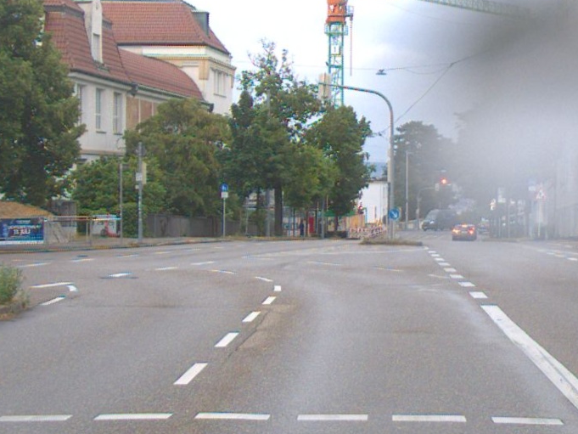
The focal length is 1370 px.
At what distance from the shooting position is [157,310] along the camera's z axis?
64.4ft

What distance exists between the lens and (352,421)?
935 cm

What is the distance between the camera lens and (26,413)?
33.3 ft

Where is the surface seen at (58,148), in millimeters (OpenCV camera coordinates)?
(-9859, -2821, 60293)

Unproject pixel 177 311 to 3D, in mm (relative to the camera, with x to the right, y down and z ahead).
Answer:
(-1531, 1246, 19280)

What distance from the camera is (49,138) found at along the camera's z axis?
60.4 meters

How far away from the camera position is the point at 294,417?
31.4ft

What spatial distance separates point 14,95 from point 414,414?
2004 inches

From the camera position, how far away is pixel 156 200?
68.6 m

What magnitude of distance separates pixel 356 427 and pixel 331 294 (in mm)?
13251

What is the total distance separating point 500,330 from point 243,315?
12.9ft

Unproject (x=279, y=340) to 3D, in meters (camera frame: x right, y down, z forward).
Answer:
(-0.09, 1.27, 14.96)

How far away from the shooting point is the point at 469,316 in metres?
18.2

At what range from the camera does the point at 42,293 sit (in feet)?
76.0

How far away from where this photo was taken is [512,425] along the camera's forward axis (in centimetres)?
925
